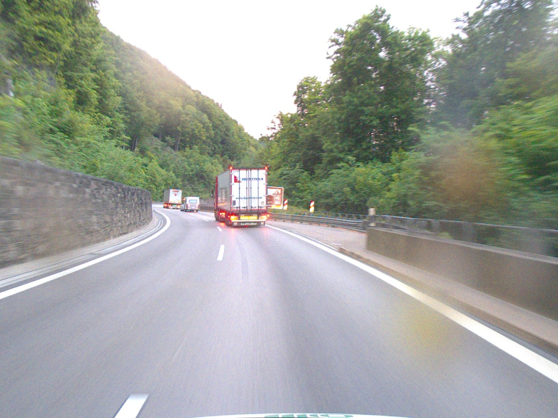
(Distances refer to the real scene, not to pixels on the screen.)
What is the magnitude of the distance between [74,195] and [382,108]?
55.9 metres

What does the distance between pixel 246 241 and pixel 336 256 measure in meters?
8.23

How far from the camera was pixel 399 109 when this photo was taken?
69.6m

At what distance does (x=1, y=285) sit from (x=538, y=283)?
32.0 feet

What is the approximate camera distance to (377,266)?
46.4 ft

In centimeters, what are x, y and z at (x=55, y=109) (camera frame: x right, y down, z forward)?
(-1310, -556, 3302)

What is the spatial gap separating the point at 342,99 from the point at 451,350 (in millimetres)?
64465

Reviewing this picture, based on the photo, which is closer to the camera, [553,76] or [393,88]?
[553,76]

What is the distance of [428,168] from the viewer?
3242cm

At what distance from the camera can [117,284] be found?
36.6 ft

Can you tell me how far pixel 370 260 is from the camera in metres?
15.0

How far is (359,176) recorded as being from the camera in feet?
179

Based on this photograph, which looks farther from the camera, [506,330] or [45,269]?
[45,269]

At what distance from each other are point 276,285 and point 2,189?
287 inches

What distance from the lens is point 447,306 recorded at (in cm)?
867

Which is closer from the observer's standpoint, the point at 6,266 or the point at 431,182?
the point at 6,266

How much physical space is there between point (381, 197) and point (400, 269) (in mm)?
42876

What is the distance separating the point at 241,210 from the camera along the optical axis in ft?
122

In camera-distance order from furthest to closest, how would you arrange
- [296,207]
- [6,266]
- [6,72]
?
[296,207]
[6,72]
[6,266]

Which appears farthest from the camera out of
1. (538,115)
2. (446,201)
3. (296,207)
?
(296,207)

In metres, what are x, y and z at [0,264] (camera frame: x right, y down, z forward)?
(-6.50, 1.24, 13.15)

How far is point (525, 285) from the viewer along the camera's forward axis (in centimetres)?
806

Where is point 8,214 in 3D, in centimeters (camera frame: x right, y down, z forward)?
(-657, 13, 1367)
